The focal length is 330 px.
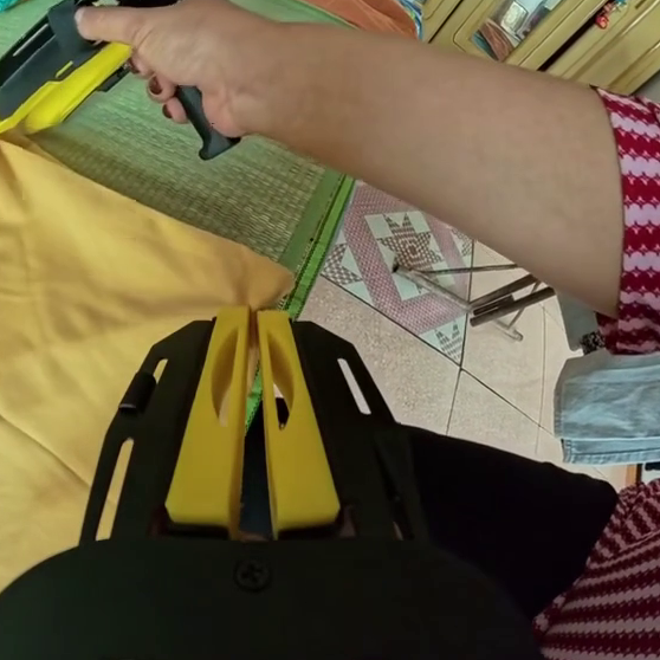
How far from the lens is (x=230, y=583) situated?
0.145 ft

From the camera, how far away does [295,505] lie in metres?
0.065

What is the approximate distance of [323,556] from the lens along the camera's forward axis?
5.1 cm

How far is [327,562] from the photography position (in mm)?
50

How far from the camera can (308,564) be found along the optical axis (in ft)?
0.163

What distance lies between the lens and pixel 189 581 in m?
0.043
